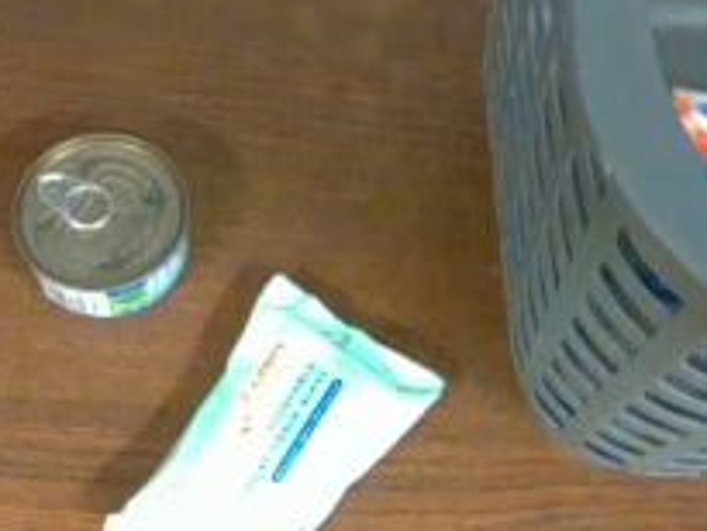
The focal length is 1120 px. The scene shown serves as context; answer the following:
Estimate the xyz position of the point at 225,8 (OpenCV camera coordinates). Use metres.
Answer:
(-0.066, -0.132, 0.562)

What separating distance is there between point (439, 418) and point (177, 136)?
179mm

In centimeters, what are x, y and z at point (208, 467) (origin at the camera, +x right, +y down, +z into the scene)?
(-5.8, 7.8, 44.5)

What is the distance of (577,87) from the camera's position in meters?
0.233

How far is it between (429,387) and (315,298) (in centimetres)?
6.7

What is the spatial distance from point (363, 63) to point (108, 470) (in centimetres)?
23.2

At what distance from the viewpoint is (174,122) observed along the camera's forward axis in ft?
1.749

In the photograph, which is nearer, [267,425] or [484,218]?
[267,425]

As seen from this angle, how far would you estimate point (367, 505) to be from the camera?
471 millimetres

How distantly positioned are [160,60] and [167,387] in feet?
0.549

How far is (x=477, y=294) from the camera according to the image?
512mm

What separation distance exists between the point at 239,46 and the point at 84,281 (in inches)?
6.17

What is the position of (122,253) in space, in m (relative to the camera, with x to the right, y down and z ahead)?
(-0.099, -0.005, 0.470)

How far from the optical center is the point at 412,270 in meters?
0.514

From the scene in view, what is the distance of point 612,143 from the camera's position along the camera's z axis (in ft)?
0.748

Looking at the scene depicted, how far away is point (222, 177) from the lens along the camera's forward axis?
524mm

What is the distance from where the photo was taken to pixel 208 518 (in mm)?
438

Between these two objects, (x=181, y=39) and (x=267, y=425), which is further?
(x=181, y=39)

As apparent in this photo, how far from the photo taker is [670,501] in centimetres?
48.4

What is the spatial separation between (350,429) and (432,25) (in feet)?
0.729
